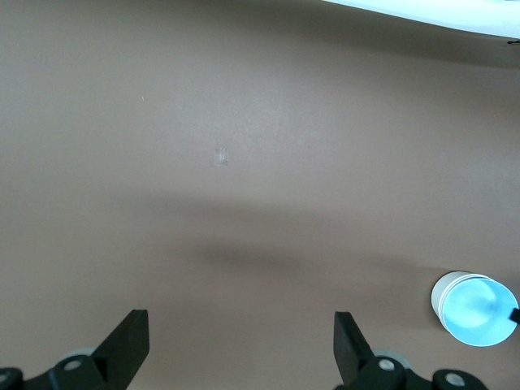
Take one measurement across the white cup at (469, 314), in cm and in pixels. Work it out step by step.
Real size ≈ 12.2 cm
Endpoints: (457, 338), (490, 278)
Size in the image = √((490 - 457)² + (338 - 278)²) = 68 px
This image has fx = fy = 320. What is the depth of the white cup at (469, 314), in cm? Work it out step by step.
Depth = focal length · real size / size in the image = 320 · 12.2 / 68 = 57.4 cm
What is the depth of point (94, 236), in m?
0.549
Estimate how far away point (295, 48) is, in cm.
51.6
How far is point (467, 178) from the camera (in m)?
0.561
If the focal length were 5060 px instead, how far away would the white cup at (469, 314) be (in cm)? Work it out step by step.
Depth = focal length · real size / size in the image = 5060 · 12.2 / 68 = 907.8 cm
